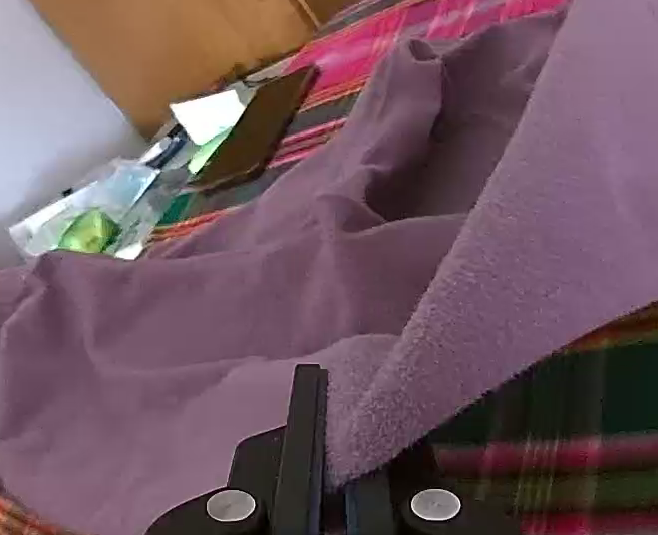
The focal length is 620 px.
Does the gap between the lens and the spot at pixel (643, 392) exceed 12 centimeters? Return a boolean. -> True
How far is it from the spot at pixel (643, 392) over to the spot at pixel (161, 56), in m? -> 1.525 meters.
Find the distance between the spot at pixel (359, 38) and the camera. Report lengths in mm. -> 610 millimeters.
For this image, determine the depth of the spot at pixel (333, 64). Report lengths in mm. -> 593 millimeters.
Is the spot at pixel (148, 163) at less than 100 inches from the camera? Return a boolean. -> True
